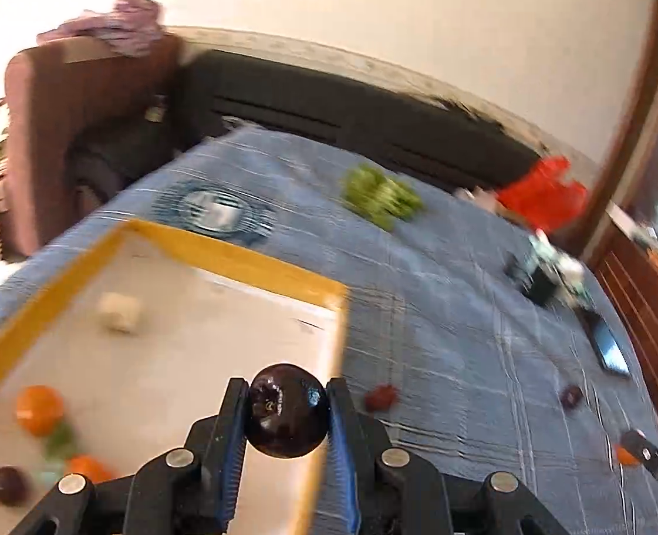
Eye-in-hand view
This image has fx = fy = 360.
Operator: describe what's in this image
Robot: A black gripper holds a shiny dark round object over a bed-like surface with a blue cloth, a yellow-edged white board with small items on it, and a dark sofa behind.
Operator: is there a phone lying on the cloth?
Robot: Yes, on the right side.
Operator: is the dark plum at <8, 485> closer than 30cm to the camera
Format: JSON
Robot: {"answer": true}
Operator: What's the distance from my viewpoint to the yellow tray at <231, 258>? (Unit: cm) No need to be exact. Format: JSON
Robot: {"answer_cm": 33}
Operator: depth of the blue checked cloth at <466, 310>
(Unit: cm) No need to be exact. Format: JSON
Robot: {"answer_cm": 42}
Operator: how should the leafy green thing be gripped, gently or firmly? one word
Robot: Gently
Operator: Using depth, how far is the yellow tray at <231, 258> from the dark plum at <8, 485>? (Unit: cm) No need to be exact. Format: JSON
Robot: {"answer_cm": 27}
